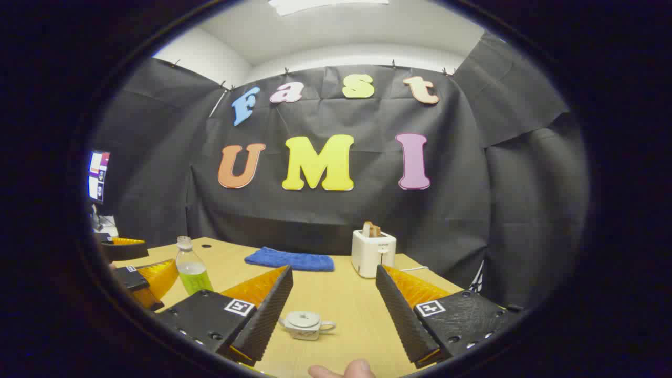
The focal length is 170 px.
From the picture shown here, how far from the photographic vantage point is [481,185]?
2.035 feet

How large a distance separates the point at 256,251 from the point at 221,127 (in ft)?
3.222

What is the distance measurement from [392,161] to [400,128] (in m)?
0.219

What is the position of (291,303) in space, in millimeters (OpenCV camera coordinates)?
(-117, 316, 328)

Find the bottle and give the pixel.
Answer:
[192, 266]

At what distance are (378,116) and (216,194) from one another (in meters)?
1.050

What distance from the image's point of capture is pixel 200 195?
0.815 m

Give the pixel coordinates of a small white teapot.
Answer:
(304, 324)

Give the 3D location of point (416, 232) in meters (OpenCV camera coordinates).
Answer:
(0.377, 0.210, 0.717)

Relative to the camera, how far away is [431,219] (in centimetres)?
69.7

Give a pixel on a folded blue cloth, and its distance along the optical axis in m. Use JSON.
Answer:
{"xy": [290, 259], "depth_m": 0.606}

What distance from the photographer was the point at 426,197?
27.65 inches

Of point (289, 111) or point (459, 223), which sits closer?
point (459, 223)

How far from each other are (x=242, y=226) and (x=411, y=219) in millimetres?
850

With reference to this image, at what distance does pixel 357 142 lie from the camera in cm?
77.9

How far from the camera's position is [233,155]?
2.760ft

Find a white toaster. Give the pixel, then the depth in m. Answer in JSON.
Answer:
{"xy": [373, 252], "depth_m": 0.501}

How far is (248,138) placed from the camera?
858 millimetres

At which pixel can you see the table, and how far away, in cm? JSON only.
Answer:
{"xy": [341, 304], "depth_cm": 34.3}

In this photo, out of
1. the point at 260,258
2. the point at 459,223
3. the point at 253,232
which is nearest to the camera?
the point at 260,258

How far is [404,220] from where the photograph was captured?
72.5 centimetres

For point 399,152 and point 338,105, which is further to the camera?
point 338,105
